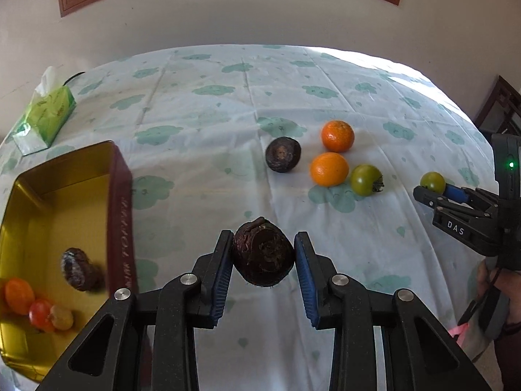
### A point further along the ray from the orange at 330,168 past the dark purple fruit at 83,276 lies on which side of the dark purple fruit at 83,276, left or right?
left

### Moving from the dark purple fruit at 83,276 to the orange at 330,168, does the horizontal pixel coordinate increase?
yes

